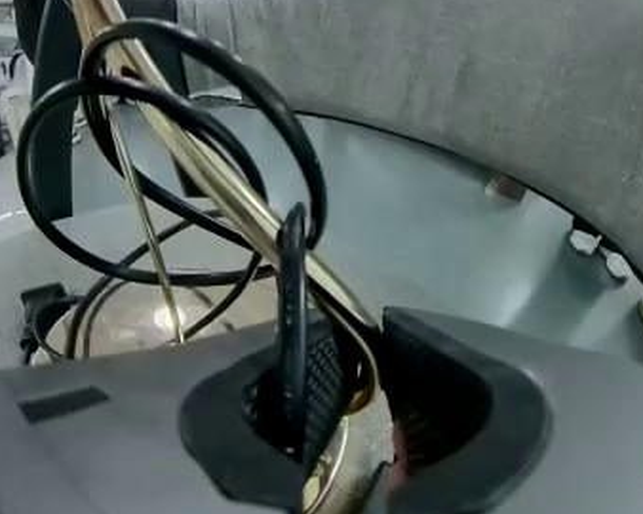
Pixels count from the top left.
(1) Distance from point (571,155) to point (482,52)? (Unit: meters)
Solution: 0.121 metres
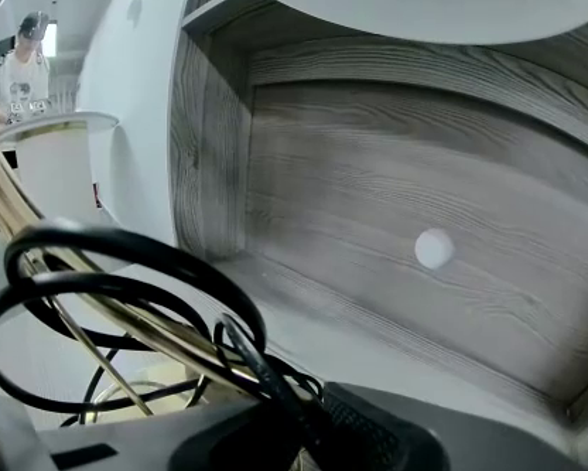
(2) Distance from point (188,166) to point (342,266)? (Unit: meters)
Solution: 0.252 metres
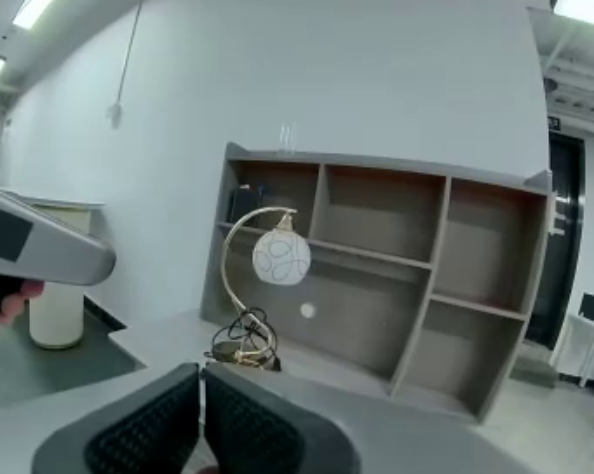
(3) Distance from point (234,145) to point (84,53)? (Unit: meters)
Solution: 2.039 metres
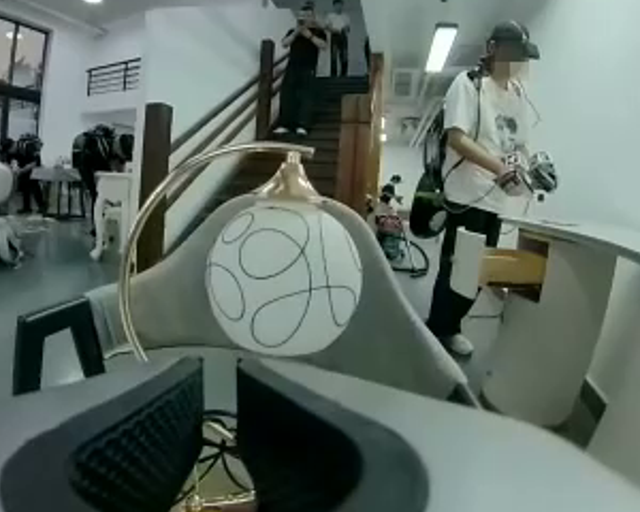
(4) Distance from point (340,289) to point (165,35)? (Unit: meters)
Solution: 2.536 metres
